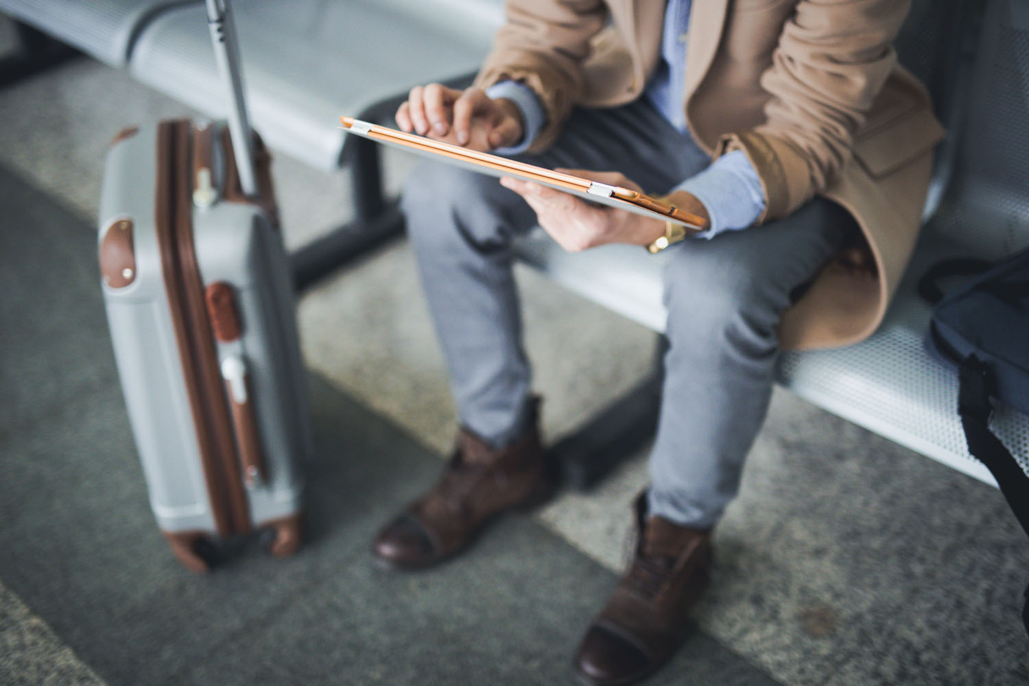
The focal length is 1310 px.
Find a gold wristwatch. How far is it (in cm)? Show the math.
Location: (674, 228)
Edges: (652, 254), (687, 213)
Size in the image = √((687 − 652)² + (254 − 213)²) = 54 px
Real size ≈ 5.1 cm
Distance = focal length × real size ÷ size in the image = 1310 × 5.1 ÷ 54 = 123.7 cm
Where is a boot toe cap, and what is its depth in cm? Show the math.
Location: (405, 544)
Edges: (376, 538), (434, 549)
Size in the image = √((434 − 376)² + (549 − 538)²) = 59 px
Real size ≈ 6.7 cm
Distance = focal length × real size ÷ size in the image = 1310 × 6.7 ÷ 59 = 148.8 cm
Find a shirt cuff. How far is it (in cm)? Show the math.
Location: (728, 193)
Edges: (726, 154), (728, 230)
Size in the image = √((728 − 726)² + (230 − 154)²) = 76 px
Real size ≈ 7.2 cm
Distance = focal length × real size ÷ size in the image = 1310 × 7.2 ÷ 76 = 124.1 cm
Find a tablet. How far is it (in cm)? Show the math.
Location: (525, 172)
Edges: (343, 123), (704, 221)
Size in the image = √((704 − 343)² + (221 − 123)²) = 374 px
Real size ≈ 30.6 cm
Distance = focal length × real size ÷ size in the image = 1310 × 30.6 ÷ 374 = 107.2 cm
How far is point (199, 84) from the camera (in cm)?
162.5
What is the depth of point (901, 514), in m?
1.553
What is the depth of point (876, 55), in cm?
124.7
